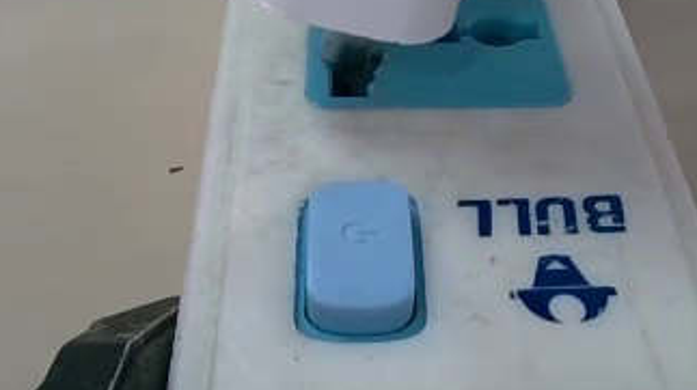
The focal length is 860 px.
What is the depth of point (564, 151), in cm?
9.4
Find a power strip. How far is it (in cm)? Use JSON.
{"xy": [575, 378], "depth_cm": 7.6}
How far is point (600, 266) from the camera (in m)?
0.084
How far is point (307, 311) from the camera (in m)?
0.079
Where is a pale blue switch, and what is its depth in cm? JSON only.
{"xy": [359, 223], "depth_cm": 8.3}
